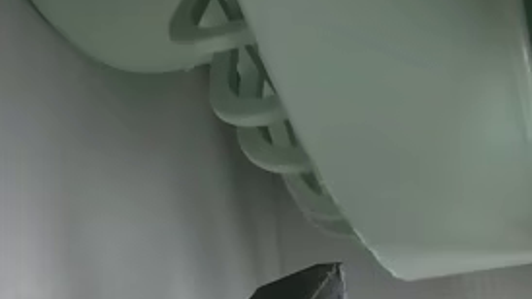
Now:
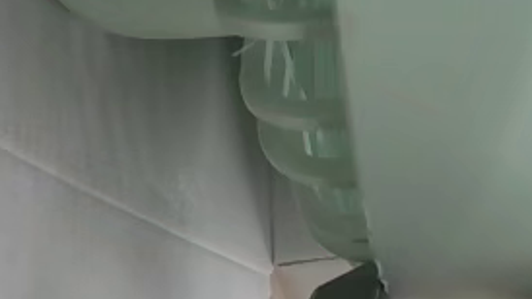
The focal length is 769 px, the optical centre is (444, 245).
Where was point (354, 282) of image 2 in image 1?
on the gripper
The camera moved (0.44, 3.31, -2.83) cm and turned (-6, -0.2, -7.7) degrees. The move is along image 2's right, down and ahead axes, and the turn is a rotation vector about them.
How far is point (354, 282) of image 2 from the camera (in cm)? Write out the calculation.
In image 1: it moves with the camera, so can't triangulate
Estimated depth ~ 8.2 cm
